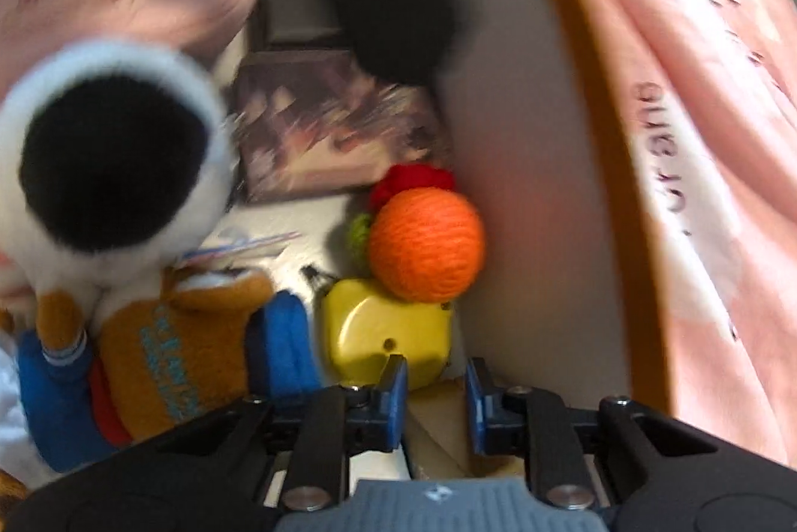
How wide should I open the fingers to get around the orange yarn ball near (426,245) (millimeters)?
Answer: Around 50 millimeters
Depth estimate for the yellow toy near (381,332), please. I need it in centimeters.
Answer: Around 19.9 centimeters
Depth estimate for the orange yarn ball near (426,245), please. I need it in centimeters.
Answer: Around 18.0 centimeters
